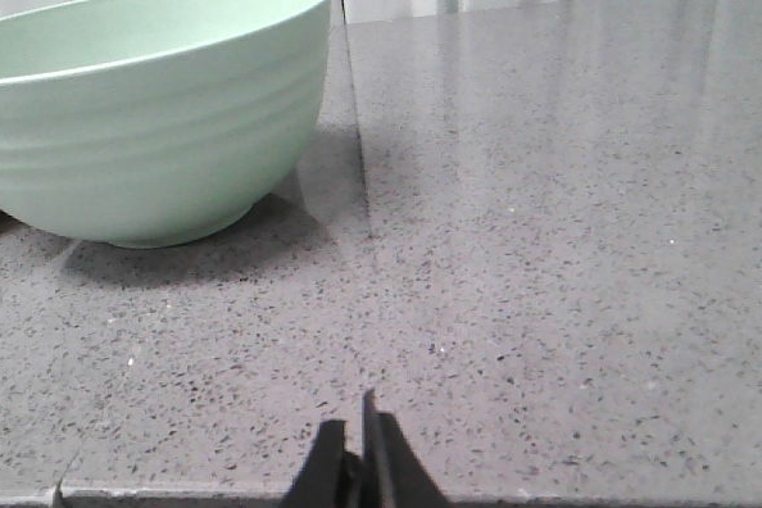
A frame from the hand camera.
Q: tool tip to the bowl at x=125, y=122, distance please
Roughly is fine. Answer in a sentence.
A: That's about 17 centimeters.
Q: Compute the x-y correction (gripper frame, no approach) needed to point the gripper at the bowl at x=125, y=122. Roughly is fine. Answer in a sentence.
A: Shift 8 centimeters to the left and 5 centimeters up.
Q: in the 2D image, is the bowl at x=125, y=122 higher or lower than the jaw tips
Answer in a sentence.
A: In the 2D image, the bowl at x=125, y=122 appears higher than the jaw tips.
